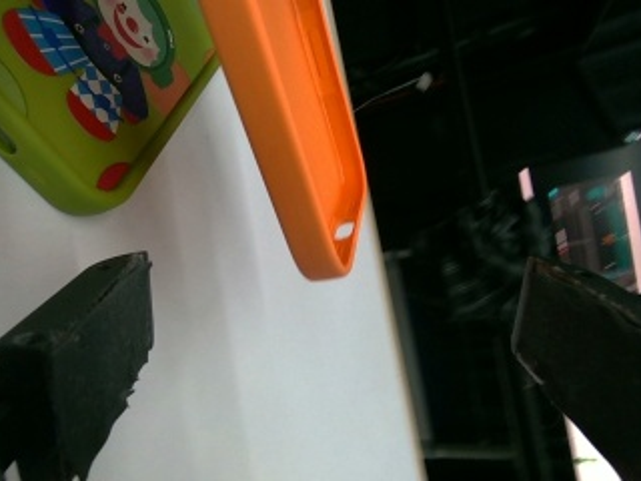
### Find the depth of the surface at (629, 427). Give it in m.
Approx. 0.066 m.

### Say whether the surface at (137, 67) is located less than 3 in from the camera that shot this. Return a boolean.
False

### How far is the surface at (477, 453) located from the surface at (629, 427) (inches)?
Approx. 71.5 in.

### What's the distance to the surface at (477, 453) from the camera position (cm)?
Approx. 163.0 cm.

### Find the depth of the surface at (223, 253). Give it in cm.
Approx. 20.1 cm.

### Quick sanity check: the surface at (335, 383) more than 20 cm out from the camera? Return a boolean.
True

